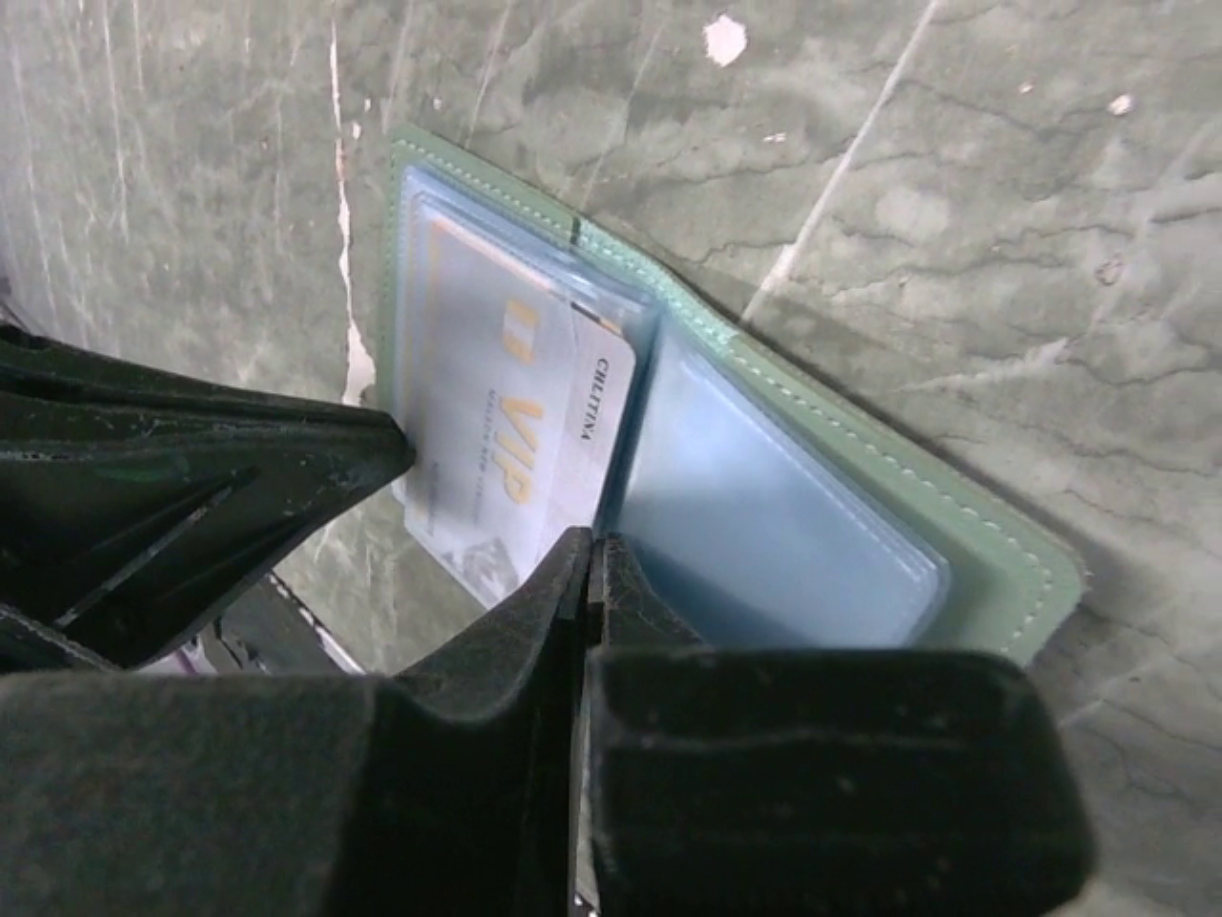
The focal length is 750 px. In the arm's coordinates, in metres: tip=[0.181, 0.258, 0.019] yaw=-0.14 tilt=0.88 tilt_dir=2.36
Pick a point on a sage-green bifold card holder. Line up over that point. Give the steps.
Sage-green bifold card holder: at (566, 390)
Spot straight below the gripper: (613, 536)
Gap right in the picture ≈ -0.009 m
Gap up in the picture ≈ 0.029 m
Picture right, in the arm's axes = (cos(yaw), sin(yaw)) = (cos(-0.14), sin(-0.14)) = (0.990, -0.140)
Picture up, in the arm's axes = (-sin(yaw), cos(yaw)) = (0.140, 0.990)
Move = gap right × picture right + gap up × picture up = -0.009 × (0.990, -0.140) + 0.029 × (0.140, 0.990) = (-0.005, 0.030) m
Goal = tip + move = (0.181, 0.258) + (-0.005, 0.030) = (0.176, 0.288) m
Length of the move = √((-0.005)² + 0.030²) = 0.030 m
Lined up before moving (within 0.02 m)? 0.030 ≥ 0.02, so no
